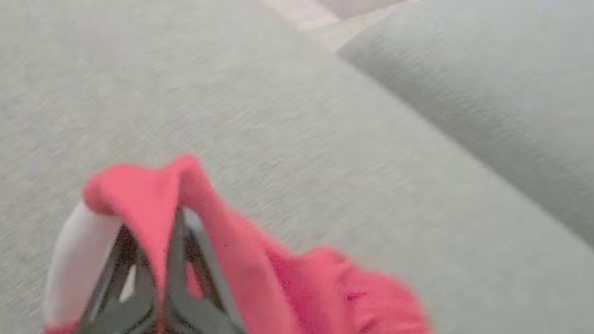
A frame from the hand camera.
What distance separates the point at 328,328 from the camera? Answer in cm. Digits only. 15.9
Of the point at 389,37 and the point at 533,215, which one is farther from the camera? point at 389,37
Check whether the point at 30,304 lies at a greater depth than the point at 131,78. no
